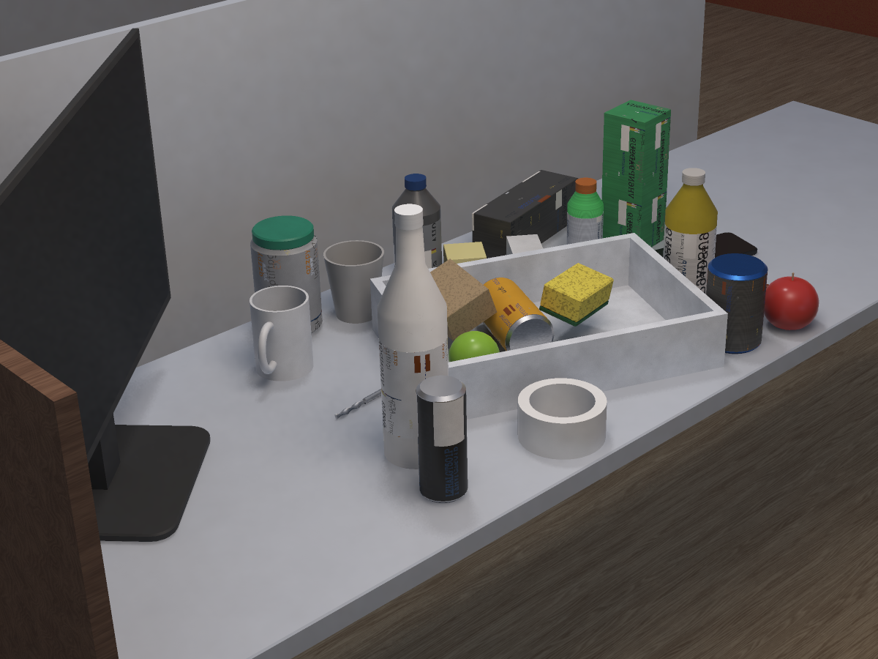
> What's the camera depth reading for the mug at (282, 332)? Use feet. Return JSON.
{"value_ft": 6.1}
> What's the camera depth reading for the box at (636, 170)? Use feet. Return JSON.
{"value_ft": 7.0}
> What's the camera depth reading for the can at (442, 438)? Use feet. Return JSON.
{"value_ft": 5.2}
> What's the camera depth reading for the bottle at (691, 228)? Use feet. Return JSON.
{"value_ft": 6.5}
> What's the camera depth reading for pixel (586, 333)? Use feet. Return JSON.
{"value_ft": 6.4}
